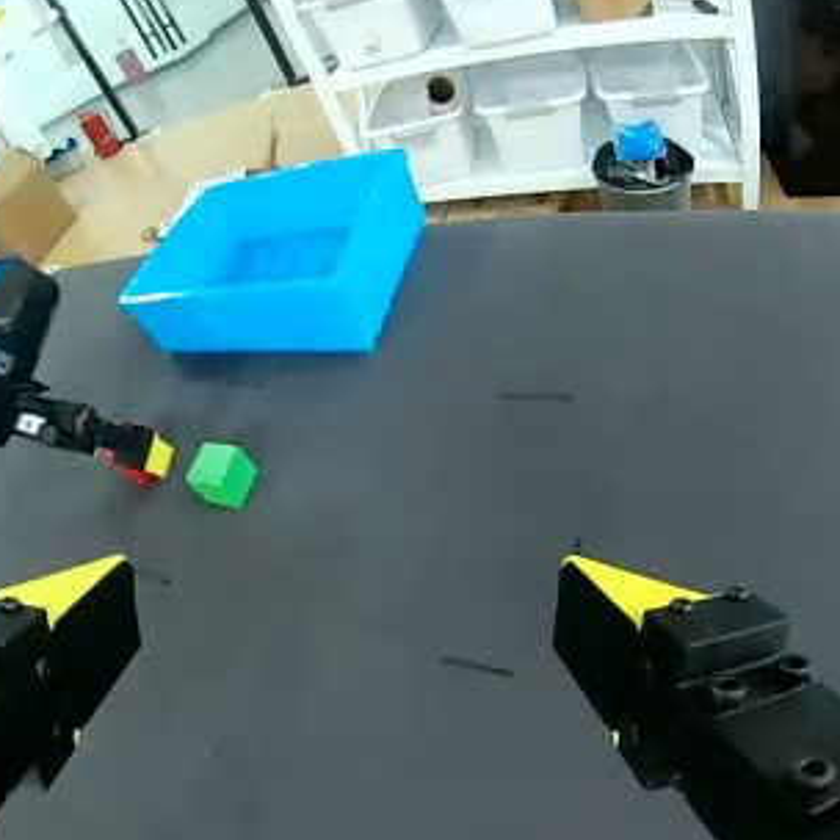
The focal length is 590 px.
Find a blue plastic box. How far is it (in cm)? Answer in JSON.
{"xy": [280, 261], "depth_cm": 54.2}
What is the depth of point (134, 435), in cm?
34.0
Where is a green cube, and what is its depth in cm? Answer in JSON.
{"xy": [222, 471], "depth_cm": 35.3}
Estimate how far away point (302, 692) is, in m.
0.27
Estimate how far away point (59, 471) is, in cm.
46.2
